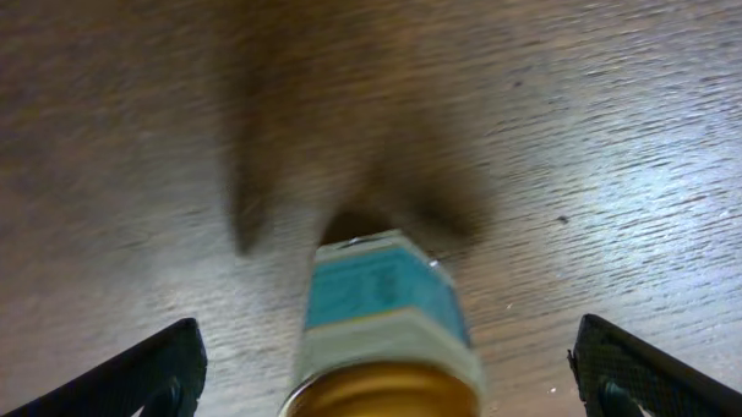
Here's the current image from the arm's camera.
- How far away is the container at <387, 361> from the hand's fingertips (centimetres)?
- 2.6 centimetres
